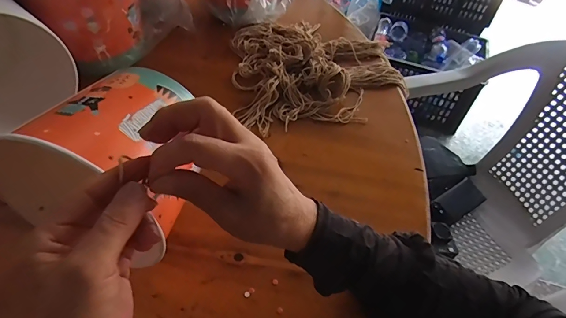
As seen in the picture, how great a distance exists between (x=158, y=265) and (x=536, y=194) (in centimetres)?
85.6

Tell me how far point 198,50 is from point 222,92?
106mm

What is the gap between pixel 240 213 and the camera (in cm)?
23.6

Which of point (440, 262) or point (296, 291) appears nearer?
point (440, 262)

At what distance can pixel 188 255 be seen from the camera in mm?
365

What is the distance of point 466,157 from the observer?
148.7cm

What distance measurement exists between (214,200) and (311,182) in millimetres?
213

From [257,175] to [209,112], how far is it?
0.051 meters

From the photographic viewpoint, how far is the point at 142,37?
1.799 ft

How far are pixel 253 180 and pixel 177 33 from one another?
1.553 ft

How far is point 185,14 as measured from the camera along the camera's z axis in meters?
0.583

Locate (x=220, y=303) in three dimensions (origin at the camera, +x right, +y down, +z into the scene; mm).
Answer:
(-60, 139, 338)

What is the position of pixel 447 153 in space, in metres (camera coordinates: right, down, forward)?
(0.419, -0.014, 0.897)

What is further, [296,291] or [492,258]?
[492,258]

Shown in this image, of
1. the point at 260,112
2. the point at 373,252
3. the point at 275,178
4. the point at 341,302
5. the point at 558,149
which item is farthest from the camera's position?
the point at 558,149

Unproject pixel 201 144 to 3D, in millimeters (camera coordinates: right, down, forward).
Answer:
(-49, -9, 214)

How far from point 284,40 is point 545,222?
706 mm

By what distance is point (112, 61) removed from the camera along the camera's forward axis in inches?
20.51

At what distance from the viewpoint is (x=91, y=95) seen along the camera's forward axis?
30.0cm

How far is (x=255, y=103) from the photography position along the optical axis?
1.647 ft

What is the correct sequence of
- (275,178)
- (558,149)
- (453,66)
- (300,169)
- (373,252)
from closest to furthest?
(275,178) < (373,252) < (300,169) < (558,149) < (453,66)

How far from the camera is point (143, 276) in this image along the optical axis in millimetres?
348
